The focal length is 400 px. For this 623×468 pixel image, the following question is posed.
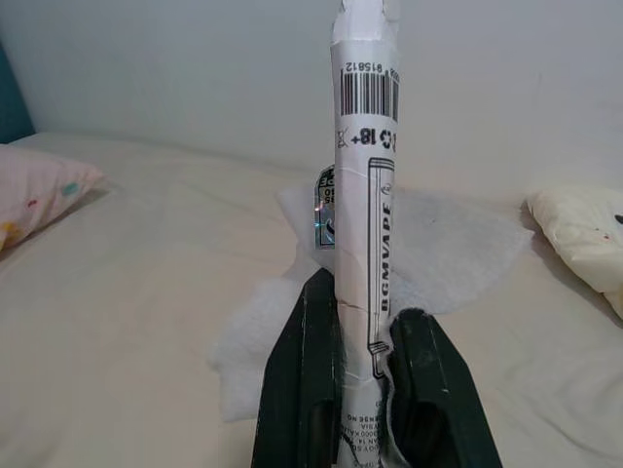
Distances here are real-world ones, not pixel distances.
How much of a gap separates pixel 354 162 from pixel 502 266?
5.8 cm

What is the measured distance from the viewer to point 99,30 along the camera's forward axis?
0.877 metres

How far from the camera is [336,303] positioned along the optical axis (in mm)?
82

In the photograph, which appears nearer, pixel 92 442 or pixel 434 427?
pixel 434 427

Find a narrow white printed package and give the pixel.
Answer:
[365,196]

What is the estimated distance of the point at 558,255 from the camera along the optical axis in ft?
2.413

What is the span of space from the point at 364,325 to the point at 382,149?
34 millimetres

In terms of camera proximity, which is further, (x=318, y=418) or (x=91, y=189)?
(x=91, y=189)

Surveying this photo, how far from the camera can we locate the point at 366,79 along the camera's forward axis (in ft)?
0.248

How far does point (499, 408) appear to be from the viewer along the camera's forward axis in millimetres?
480

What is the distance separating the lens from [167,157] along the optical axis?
94.1cm

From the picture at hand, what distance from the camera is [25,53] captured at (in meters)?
0.949

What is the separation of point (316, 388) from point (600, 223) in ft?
2.592

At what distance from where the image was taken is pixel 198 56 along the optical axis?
0.859 m

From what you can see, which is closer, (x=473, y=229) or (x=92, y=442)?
(x=473, y=229)

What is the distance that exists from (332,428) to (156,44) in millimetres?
981

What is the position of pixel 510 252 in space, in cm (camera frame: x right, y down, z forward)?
(5.4, 0.6, 10.9)

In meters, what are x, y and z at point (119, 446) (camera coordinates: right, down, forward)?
(-0.205, 0.227, 0.417)
